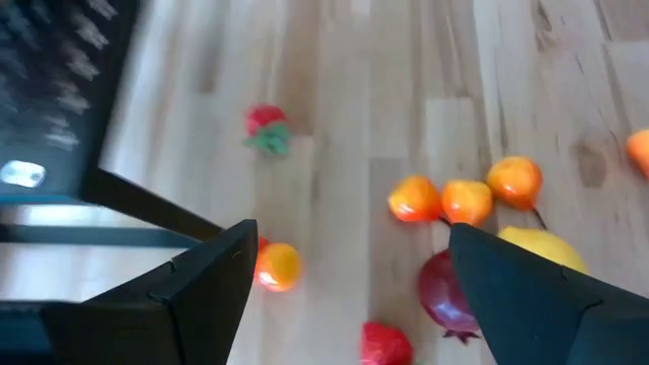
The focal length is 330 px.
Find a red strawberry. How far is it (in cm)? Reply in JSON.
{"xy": [386, 348], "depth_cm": 19.0}
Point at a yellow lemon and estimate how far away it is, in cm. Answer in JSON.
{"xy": [532, 239], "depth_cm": 18.7}
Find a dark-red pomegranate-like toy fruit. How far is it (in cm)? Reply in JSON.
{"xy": [442, 299], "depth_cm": 18.0}
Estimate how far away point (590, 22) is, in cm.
26.0
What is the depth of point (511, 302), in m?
0.077
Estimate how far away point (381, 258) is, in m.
0.229
